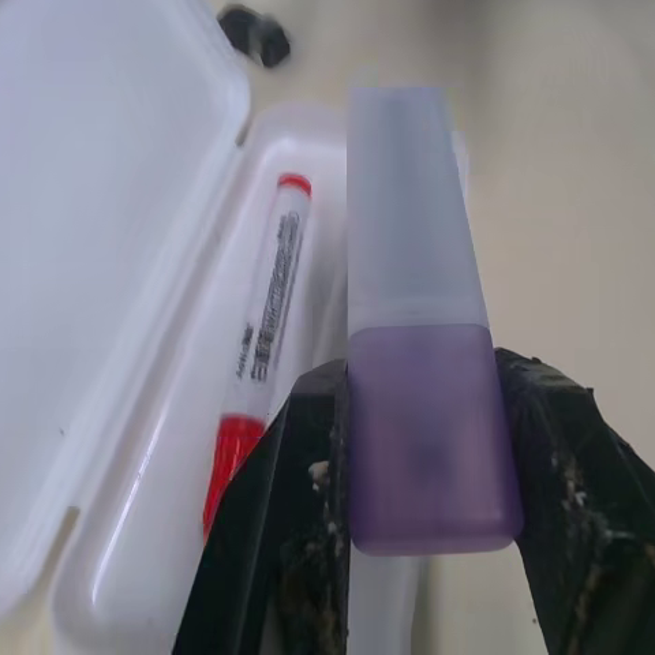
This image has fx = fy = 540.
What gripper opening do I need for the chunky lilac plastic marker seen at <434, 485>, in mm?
24
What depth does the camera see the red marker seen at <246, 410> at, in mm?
156
